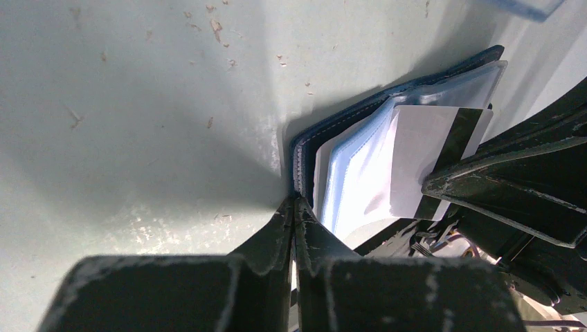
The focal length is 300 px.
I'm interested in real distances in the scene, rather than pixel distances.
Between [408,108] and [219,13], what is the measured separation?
0.109m

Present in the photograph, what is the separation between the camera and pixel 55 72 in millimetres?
66

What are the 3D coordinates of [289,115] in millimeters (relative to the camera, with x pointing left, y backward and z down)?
(3, -117, -20)

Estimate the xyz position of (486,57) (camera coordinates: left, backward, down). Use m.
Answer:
(-0.120, -0.186, -0.068)

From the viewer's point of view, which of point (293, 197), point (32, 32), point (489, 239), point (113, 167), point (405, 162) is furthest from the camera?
point (489, 239)

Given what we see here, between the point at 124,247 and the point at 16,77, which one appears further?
the point at 124,247

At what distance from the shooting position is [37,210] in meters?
0.080

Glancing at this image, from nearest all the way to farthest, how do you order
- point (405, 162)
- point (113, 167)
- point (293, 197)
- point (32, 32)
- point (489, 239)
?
point (32, 32), point (113, 167), point (293, 197), point (405, 162), point (489, 239)

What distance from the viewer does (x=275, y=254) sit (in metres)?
0.079

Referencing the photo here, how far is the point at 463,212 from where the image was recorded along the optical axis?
359 millimetres

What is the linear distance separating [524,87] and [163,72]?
33.0 centimetres

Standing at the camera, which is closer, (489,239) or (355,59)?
(355,59)

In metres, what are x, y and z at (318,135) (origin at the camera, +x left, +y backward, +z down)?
(-0.010, -0.130, -0.014)

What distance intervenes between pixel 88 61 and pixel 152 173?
0.038 metres

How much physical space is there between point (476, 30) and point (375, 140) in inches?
3.57

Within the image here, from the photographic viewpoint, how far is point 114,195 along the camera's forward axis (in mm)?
92

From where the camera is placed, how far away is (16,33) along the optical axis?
5.9 centimetres

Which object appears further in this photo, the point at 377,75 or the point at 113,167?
the point at 377,75

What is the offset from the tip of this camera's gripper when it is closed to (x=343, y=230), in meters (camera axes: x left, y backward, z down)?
(-0.031, -0.036, 0.021)

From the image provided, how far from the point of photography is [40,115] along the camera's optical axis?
69mm

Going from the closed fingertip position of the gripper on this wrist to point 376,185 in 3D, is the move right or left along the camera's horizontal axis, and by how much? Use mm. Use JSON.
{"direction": "right", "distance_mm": 50}

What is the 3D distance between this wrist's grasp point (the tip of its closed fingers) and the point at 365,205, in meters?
0.057

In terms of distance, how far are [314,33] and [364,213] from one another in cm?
12.1

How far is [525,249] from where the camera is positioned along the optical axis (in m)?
0.313

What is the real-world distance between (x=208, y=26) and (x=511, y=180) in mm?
171

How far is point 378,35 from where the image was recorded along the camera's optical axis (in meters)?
0.122

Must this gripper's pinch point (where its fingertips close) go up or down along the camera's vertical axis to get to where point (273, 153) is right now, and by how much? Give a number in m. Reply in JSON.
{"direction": "up", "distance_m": 0.024}
